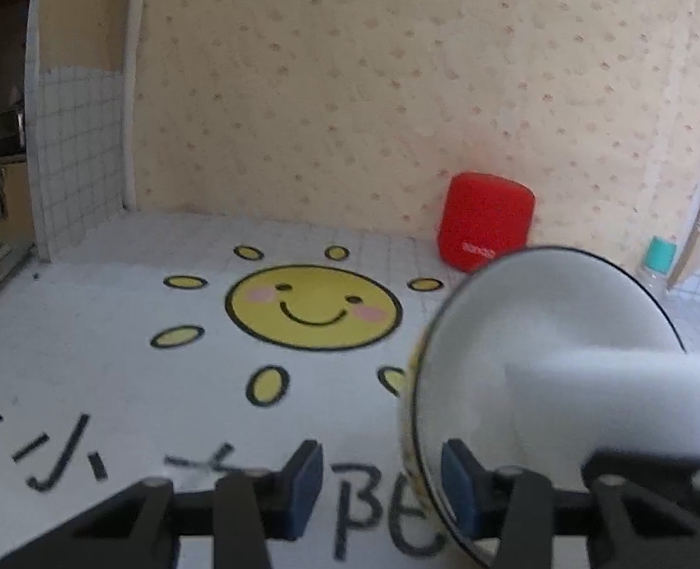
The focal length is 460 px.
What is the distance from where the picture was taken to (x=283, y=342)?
0.875ft

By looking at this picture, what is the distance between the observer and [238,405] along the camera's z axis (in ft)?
0.697

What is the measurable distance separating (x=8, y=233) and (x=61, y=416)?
0.285m

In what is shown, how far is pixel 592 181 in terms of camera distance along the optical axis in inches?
16.13

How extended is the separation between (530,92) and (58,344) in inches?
16.78

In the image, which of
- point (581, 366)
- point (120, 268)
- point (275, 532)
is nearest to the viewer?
point (275, 532)

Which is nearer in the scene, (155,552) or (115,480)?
(155,552)

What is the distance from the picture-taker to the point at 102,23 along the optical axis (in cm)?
33.4

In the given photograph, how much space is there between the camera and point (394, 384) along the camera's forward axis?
0.241 meters

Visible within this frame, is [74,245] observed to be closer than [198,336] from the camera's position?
No

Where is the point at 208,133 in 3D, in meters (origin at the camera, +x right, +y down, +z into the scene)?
(-0.139, -0.151, 0.424)

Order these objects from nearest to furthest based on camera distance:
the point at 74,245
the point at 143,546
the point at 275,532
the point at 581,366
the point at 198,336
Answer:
the point at 143,546
the point at 275,532
the point at 581,366
the point at 198,336
the point at 74,245

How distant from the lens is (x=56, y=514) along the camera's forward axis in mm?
139

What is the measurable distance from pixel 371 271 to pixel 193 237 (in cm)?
16.5

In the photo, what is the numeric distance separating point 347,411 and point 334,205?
0.895ft

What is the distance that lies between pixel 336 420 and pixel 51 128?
0.326 m

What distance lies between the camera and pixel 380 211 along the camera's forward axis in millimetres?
451

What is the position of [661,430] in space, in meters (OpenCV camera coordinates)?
(0.091, 0.040, 0.108)

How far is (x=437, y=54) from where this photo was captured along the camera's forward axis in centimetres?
37.4

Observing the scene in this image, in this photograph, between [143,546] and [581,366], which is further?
[581,366]

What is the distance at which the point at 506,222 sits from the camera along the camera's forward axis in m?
0.371

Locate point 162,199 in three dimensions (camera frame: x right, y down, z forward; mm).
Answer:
(-198, -94, 457)

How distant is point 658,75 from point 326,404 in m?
0.433
